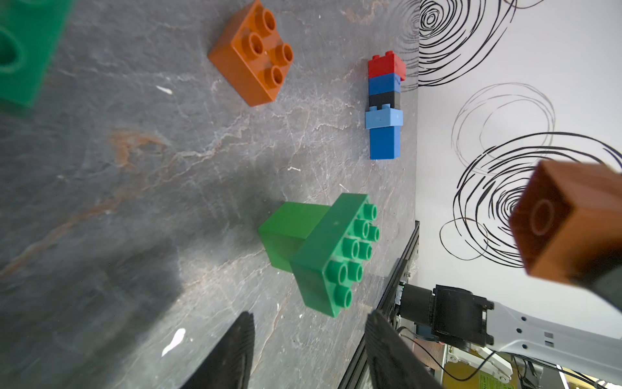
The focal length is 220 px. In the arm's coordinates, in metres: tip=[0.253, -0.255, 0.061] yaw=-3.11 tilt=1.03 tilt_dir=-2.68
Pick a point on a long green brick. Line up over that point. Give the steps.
Long green brick: at (318, 239)
Going straight down, the gripper lands at: (231, 285)
Gap right in the picture ≈ 0.020 m
Gap up in the picture ≈ 0.028 m
Picture right, in the arm's axes = (cos(yaw), sin(yaw)) = (cos(-3.11), sin(-3.11)) = (-1.000, -0.032)
Picture up, in the arm's axes = (-sin(yaw), cos(yaw)) = (0.032, -1.000)
Move = gap right × picture right + gap up × picture up = 0.020 × (-1.000, -0.032) + 0.028 × (0.032, -1.000) = (-0.019, -0.029) m
Goal = tip + move = (0.253, -0.255) + (-0.019, -0.029) = (0.234, -0.284) m
Length of the move = √((-0.019)² + (-0.029)²) = 0.035 m
Lined up before the move (within 0.02 m)? 0.035 ≥ 0.02, so no
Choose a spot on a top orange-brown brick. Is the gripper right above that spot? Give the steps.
Top orange-brown brick: at (251, 55)
Going straight down, the gripper lands at: (231, 285)
Gap right in the picture ≈ 0.001 m
Gap up in the picture ≈ 0.111 m
Picture right, in the arm's axes = (cos(yaw), sin(yaw)) = (cos(-3.11), sin(-3.11)) = (-1.000, -0.032)
Picture up, in the arm's axes = (-sin(yaw), cos(yaw)) = (0.032, -1.000)
Move = gap right × picture right + gap up × picture up = 0.001 × (-1.000, -0.032) + 0.111 × (0.032, -1.000) = (0.003, -0.111) m
Goal = tip + move = (0.253, -0.255) + (0.003, -0.111) = (0.256, -0.366) m
Length of the move = √(0.003² + (-0.111)²) = 0.111 m
Lined up (within 0.02 m)? 0.111 ≥ 0.02, so no
